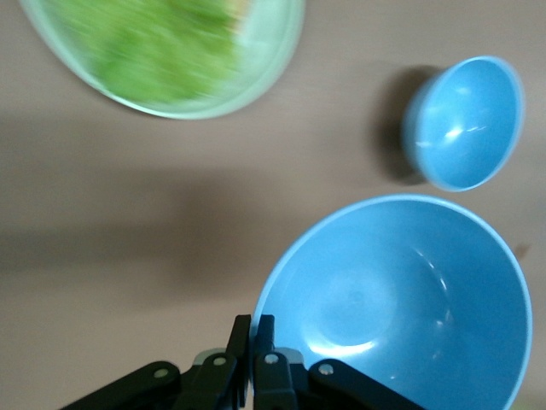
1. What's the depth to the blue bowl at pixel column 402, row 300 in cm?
19.2 cm.
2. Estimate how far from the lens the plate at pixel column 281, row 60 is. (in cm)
31.0 cm.
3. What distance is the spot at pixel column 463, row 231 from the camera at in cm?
16.2 cm.
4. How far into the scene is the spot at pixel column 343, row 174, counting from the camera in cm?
36.7 cm.
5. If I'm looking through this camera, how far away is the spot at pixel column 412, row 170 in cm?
39.7 cm.
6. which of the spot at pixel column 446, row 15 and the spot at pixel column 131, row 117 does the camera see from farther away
The spot at pixel column 446, row 15.
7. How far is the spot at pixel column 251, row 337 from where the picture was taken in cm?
14.1 cm.
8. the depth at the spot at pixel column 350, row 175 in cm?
37.1 cm.
